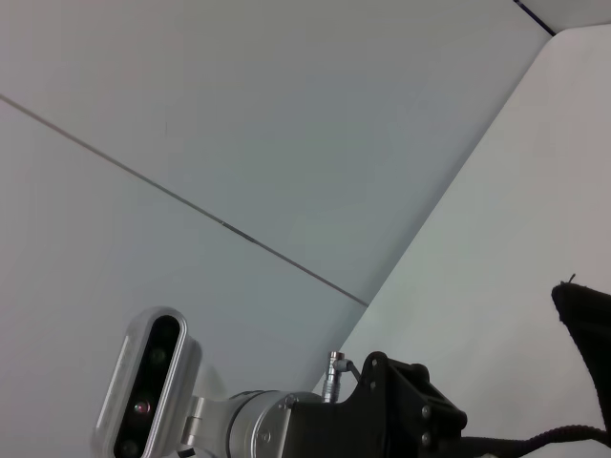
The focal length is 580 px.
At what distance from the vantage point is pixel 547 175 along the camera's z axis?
0.57 metres

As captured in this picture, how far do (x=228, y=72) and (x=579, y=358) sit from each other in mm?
437

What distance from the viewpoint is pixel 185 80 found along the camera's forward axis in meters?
0.62

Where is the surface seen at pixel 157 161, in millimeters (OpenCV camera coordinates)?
(-169, -75, 631)

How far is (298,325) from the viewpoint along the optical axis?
0.73 m

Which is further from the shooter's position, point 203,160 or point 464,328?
point 203,160

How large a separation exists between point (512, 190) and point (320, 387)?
1.131ft

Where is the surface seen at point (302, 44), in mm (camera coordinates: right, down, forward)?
(-11, -205, 638)

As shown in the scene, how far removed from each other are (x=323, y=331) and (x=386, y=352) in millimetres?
114

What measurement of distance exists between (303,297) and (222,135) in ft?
0.73

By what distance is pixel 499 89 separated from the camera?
0.71 meters

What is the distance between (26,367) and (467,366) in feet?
1.58

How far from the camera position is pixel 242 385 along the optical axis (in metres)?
0.73

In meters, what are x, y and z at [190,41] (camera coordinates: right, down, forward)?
(-0.127, -0.198, 0.609)

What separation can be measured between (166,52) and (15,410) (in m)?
0.44

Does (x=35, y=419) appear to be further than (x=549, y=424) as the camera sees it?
Yes

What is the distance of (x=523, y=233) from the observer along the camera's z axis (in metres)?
0.56

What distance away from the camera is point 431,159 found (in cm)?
71.5

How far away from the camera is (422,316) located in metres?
0.63

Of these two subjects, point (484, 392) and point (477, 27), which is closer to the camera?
point (484, 392)

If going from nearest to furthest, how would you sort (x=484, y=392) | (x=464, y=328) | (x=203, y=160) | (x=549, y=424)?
(x=549, y=424), (x=484, y=392), (x=464, y=328), (x=203, y=160)

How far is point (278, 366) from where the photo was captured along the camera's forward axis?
73.9 centimetres

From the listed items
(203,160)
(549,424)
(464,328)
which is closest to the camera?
(549,424)
